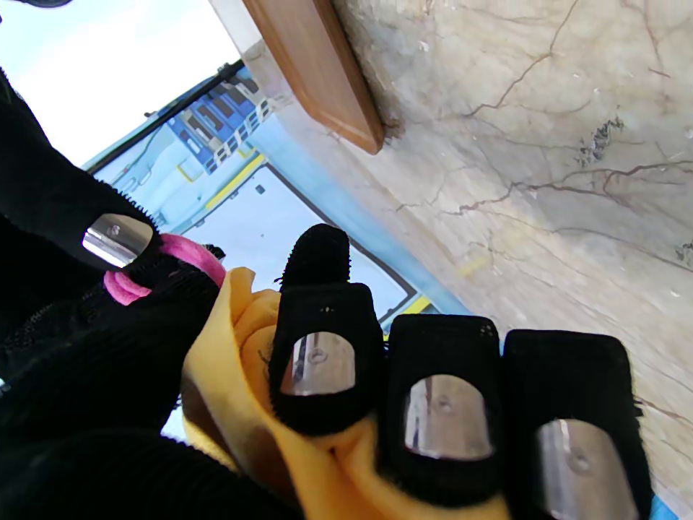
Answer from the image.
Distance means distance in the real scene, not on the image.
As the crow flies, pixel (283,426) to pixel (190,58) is 1.138 meters.
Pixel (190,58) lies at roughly 1.015 meters from the camera.
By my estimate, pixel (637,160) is 0.151 meters from the camera.
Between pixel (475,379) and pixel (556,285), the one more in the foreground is pixel (475,379).
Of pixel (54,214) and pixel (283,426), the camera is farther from pixel (54,214).
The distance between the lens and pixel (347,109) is 0.380 meters.
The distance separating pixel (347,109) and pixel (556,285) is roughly 0.243 meters.
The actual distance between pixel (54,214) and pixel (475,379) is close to 0.118 meters.
